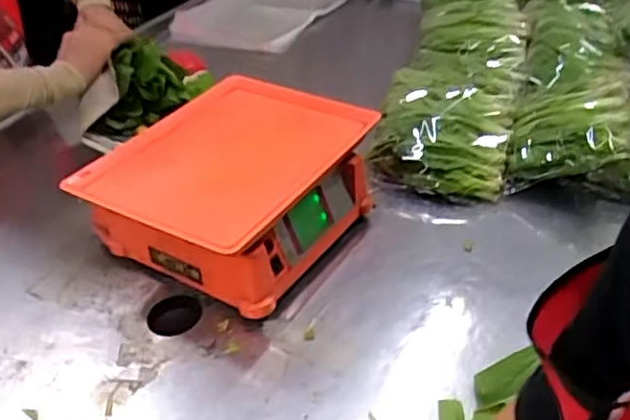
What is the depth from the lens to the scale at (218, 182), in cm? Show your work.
Edge pixels: (147, 267), (363, 107)
Actual size across the line of sight: about 32.3 cm
Size in pixels = sqrt((363 - 147)^2 + (267 - 107)^2) = 269 px
Focal length: about 640 px
Depth = focal length * actual size / size in pixels = 640 * 32.3 / 269 = 76.8 cm
